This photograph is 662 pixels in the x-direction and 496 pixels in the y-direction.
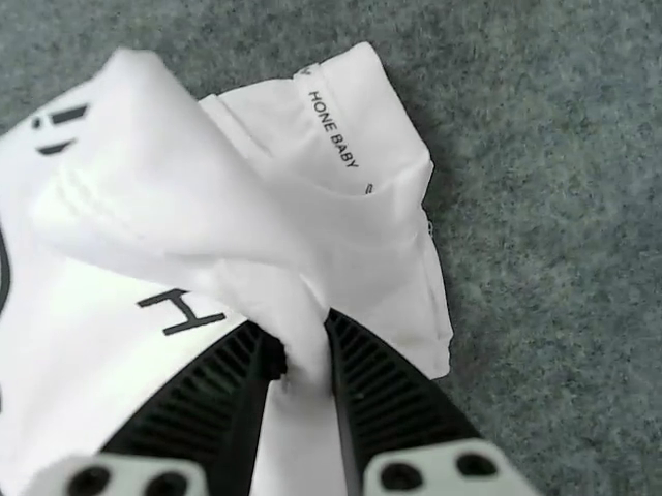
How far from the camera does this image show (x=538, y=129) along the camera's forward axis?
19.8 centimetres

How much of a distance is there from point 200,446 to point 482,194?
0.155 metres

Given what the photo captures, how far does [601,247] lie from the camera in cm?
20.0

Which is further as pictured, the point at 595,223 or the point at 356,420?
the point at 595,223

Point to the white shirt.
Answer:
(260, 207)

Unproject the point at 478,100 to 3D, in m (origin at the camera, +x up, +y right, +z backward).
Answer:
(0.059, 0.066, -0.196)

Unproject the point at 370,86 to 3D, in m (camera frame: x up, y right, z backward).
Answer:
(0.054, 0.018, -0.161)

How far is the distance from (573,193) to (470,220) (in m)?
0.046

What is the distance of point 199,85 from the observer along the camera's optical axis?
0.190 meters

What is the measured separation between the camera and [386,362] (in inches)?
4.16

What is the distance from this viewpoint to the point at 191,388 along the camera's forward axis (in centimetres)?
9.7

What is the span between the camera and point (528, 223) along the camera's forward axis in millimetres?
198

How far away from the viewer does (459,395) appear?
0.196 metres

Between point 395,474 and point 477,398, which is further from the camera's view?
point 477,398

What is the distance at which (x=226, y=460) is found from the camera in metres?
0.080

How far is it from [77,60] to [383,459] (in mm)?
188

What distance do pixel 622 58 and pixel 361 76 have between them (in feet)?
0.398
